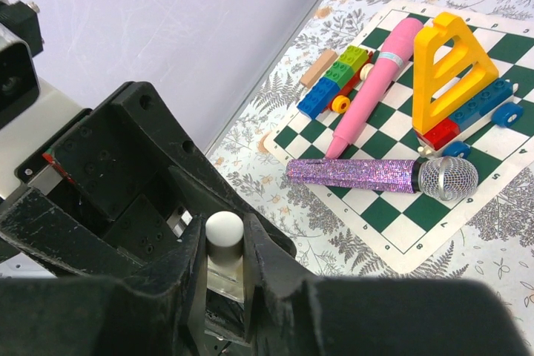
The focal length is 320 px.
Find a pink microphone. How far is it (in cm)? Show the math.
Position in the image: (397, 48)
Edges: (327, 157), (417, 19)
Size in pixels = √((417 - 327)² + (157 - 19)²) = 165 px
Actual size ≈ 23.4 cm
Depth = focal length × actual size / size in pixels = 320 × 23.4 / 165 = 45.4 cm
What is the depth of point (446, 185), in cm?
34.1
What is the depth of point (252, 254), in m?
0.096
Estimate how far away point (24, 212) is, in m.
0.127
